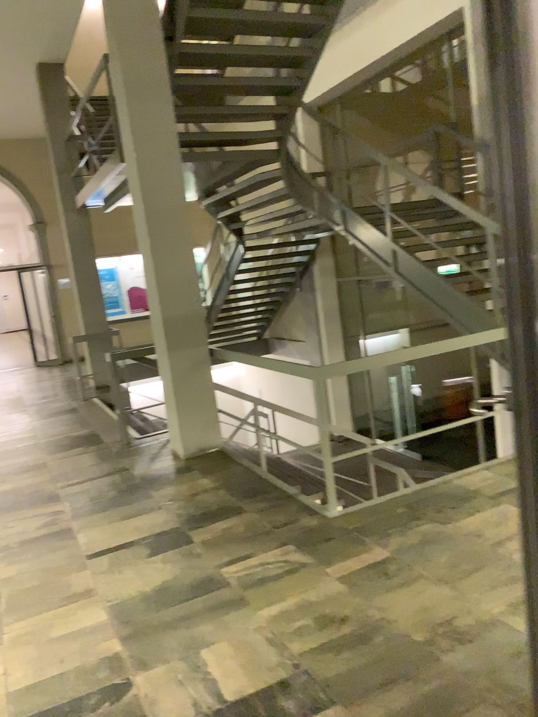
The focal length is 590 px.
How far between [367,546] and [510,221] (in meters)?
2.43

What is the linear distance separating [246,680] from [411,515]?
1.54m

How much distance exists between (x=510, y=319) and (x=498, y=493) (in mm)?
2933

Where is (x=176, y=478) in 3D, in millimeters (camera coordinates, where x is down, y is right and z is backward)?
(977, -694, -4527)

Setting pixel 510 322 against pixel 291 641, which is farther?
pixel 291 641

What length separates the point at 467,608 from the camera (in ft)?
8.02

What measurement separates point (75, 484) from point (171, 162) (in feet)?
8.72

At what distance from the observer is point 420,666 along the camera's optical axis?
214 centimetres

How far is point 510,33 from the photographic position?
1.14 metres

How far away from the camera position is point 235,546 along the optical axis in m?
3.29

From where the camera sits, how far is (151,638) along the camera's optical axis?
252cm

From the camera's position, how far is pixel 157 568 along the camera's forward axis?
3133mm

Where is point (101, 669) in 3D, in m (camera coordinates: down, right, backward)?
(1.27, -0.66, -2.37)

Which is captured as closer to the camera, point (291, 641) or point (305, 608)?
point (291, 641)

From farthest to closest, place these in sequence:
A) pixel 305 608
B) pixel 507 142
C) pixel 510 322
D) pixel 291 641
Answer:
pixel 305 608
pixel 291 641
pixel 507 142
pixel 510 322

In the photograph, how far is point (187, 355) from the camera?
4.97 metres

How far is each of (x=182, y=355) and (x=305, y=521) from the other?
1.95 metres

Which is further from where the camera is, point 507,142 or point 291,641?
point 291,641

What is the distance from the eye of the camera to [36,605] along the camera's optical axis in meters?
2.93

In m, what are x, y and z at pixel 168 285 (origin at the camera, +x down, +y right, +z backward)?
(-0.53, -0.81, -4.84)

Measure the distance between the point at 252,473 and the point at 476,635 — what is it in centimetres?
243

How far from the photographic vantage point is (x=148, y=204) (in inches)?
187

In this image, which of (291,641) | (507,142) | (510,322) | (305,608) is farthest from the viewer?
(305,608)
